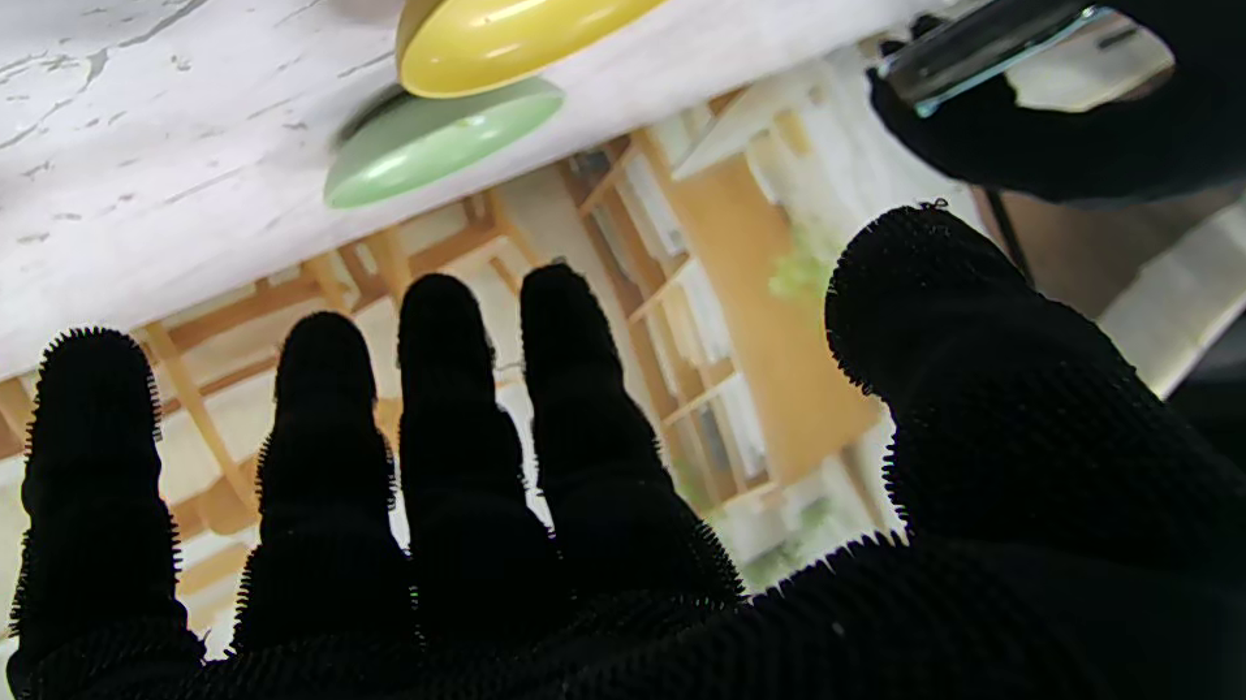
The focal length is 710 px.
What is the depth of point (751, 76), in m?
0.574
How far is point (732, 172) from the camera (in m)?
0.753
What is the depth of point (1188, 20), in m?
0.233
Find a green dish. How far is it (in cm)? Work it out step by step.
Location: (421, 141)
Edge pixels: (327, 177), (546, 81)
Span in pixels = sqrt((546 - 327)**2 + (177 - 81)**2) = 239 px
Actual span ~ 8.1 cm
Distance from the camera = focal length * actual span / span in pixels = 710 * 8.1 / 239 = 24.1 cm
